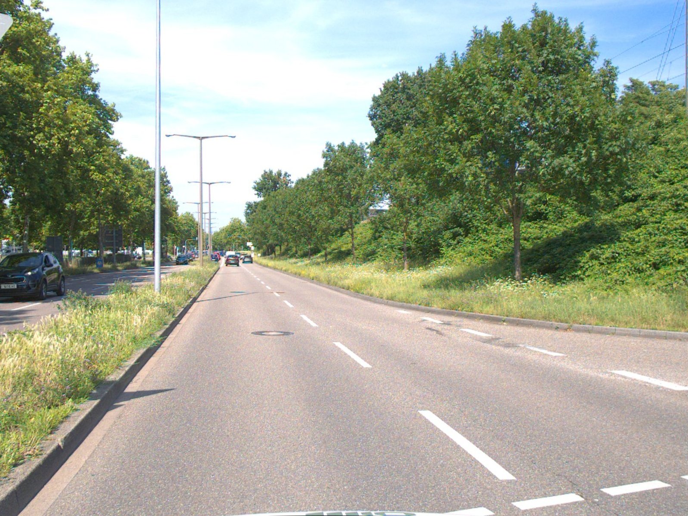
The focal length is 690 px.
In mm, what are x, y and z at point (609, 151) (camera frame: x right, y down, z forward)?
(7876, -3014, 20820)

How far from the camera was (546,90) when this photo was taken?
19.7m

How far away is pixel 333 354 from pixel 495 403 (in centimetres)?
383

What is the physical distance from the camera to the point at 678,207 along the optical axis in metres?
24.0

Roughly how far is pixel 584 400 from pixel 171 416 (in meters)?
4.14

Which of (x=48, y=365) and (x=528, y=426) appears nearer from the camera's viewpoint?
(x=528, y=426)

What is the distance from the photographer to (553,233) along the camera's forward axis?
2902cm

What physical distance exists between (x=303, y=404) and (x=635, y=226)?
2024 centimetres

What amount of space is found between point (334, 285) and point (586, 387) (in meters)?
25.3

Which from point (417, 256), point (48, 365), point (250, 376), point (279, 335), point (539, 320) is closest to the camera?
point (48, 365)

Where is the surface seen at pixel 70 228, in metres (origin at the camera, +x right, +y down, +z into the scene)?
(-25.06, -2.52, 62.90)

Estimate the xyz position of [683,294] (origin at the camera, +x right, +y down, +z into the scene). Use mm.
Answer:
(8230, 837, 17124)

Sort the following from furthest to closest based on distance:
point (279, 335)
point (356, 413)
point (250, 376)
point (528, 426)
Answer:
1. point (279, 335)
2. point (250, 376)
3. point (356, 413)
4. point (528, 426)

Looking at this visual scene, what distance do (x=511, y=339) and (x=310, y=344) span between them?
3.84 m

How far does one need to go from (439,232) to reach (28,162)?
22505 mm

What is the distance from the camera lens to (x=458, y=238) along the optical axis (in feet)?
127

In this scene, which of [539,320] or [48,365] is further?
[539,320]

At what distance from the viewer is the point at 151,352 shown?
10134 mm

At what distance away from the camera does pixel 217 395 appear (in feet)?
24.0

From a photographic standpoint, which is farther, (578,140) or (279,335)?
(578,140)

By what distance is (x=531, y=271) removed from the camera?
2470 centimetres

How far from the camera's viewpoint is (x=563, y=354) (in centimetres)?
1070

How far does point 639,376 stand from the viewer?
8.84 meters
